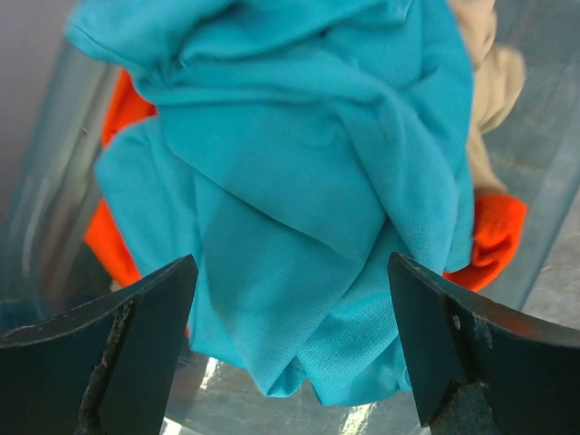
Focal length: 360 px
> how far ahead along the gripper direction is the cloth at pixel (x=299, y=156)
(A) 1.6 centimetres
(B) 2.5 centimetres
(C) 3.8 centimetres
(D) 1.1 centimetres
(C)
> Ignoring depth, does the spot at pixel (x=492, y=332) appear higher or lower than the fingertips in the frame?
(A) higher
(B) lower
(B)
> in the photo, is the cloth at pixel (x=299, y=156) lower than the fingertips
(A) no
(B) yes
(A)
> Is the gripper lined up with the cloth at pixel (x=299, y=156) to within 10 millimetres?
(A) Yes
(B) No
(B)
